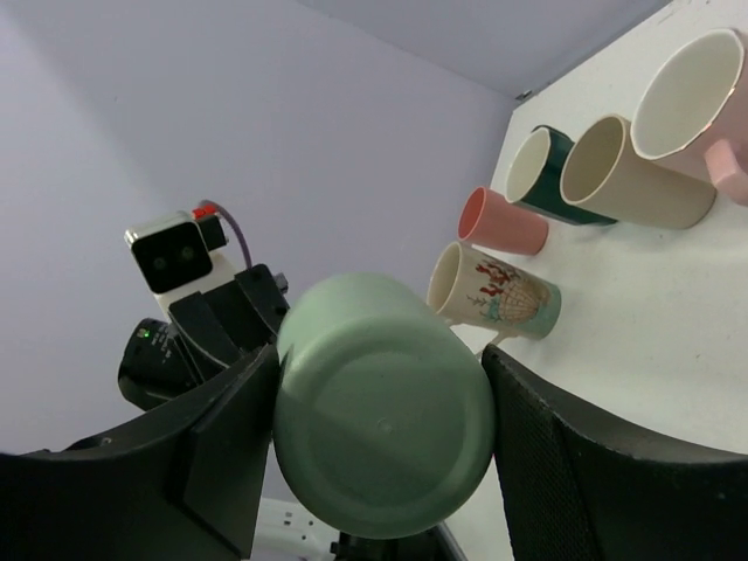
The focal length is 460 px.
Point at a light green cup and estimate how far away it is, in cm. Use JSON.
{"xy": [382, 429], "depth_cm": 11.5}
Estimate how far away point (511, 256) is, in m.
0.71
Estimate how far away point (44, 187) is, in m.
0.77
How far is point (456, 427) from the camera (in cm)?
11.6
